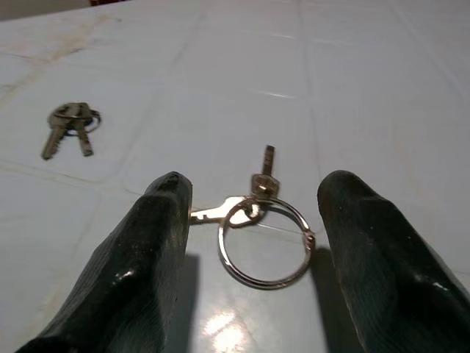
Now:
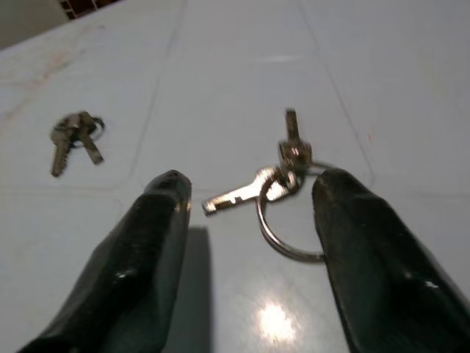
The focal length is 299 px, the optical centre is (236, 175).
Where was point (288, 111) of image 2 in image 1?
[268, 146]
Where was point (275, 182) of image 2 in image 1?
[241, 209]
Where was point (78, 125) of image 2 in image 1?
[76, 116]
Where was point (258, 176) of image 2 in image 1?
[226, 201]
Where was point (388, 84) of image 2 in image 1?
[360, 141]
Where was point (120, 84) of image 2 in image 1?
[123, 84]
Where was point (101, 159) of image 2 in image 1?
[91, 153]
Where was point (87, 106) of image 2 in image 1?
[88, 98]
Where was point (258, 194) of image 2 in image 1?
[224, 216]
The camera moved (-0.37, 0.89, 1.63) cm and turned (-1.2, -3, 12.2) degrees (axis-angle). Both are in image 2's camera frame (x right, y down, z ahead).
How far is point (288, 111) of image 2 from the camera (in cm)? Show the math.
Same point in image 1: (268, 146)
Lens distortion: small
Without the rotation = (268, 146) rotated by (1.2, 3, -12.2) degrees = (276, 132)
Disparity in y = 132 - 111 = 21 px
Pixels from centre = 132 - 175 = -43 px
Depth = (focal length * move down - pixels from centre * move ahead) / disparity = (299 * 0.89 - (-43) * 1.63) / 21 = (266.11 - (-70.09)) / 21 = 336.2 / 21 = 16.0 cm
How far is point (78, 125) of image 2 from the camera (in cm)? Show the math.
Same point in image 1: (76, 116)
Lens distortion: small
Without the rotation = (76, 116) rotated by (1.2, 3, -12.2) degrees = (86, 144)
Disparity in y = 144 - 125 = 19 px
Pixels from centre = 144 - 175 = -31 px
Depth = (focal length * move down - pixels from centre * move ahead) / disparity = (299 * 0.89 - (-31) * 1.63) / 19 = (266.11 - (-50.53)) / 19 = 316.64 / 19 = 16.7 cm
